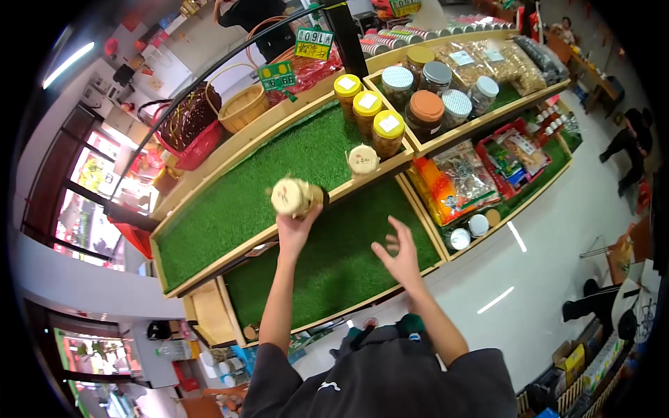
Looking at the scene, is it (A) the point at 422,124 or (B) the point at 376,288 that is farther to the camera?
(B) the point at 376,288

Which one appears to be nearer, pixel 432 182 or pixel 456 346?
pixel 456 346

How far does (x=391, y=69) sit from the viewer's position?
0.53m

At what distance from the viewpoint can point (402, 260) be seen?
0.44 metres

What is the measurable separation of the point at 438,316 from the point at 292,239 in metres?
0.36

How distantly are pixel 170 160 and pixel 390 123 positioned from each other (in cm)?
110.3

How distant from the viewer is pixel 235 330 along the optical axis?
968 mm

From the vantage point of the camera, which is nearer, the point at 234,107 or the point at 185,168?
the point at 185,168

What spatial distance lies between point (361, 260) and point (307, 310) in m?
0.37

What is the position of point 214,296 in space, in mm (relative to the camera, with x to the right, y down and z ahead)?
(-889, 539, 1235)

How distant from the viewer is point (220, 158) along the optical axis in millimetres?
762

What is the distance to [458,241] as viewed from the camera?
0.79 meters

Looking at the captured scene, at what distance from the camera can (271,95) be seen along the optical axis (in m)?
0.81

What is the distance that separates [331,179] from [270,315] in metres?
0.42

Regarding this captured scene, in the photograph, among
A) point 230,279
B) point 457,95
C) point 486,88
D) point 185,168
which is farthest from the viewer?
point 230,279

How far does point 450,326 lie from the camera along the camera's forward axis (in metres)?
0.38

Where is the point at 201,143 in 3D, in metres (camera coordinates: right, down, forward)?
(-0.558, -0.303, 0.686)

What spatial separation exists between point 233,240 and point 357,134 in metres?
0.55

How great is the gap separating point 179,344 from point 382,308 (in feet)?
6.78

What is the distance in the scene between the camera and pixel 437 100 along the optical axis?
0.48 m

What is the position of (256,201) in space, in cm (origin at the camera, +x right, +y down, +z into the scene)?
(-28.5, -6.0, 68.1)

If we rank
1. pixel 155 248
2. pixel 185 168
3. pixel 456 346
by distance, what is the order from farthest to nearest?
1. pixel 155 248
2. pixel 185 168
3. pixel 456 346

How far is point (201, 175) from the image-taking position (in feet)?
2.54
